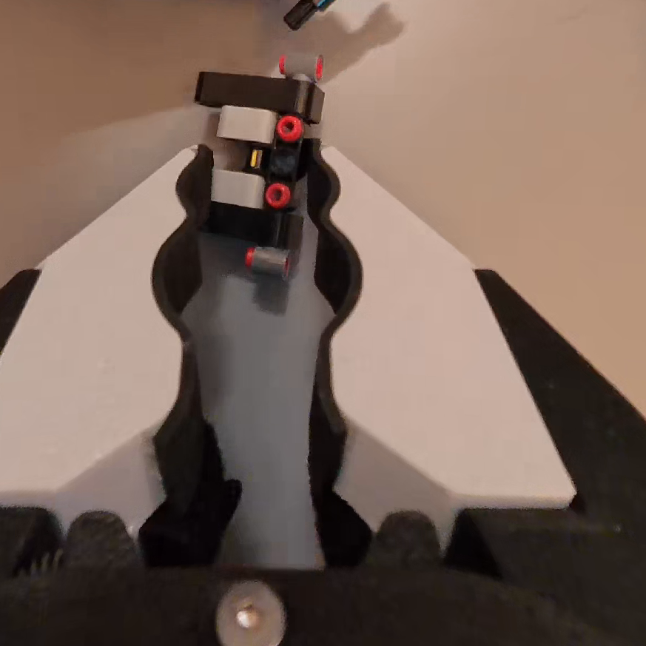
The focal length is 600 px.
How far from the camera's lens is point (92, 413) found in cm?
7.2

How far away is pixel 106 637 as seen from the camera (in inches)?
2.07

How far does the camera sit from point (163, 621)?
0.05 metres

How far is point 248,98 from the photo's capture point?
136 mm

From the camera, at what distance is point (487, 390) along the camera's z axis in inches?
3.16

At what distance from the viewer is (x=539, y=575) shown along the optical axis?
2.55 inches

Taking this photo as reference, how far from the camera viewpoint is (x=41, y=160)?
15.7 cm

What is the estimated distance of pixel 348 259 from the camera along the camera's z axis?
0.324ft

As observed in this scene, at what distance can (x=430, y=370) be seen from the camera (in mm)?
82
